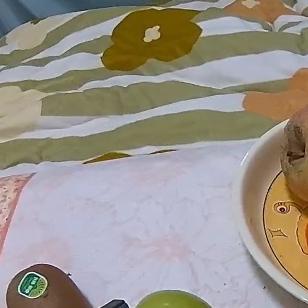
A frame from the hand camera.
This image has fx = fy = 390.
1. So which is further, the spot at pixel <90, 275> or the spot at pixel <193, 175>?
spot at pixel <193, 175>
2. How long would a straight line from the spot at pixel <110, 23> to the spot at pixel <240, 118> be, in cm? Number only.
56.4
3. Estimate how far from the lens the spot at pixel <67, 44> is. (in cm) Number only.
107.0
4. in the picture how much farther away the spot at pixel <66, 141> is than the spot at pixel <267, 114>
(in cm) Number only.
11.2
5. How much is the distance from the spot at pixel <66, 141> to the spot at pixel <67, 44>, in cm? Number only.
41.8
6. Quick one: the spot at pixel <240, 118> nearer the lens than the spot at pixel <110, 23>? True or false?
true
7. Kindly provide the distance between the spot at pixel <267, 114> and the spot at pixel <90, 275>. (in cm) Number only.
48.3
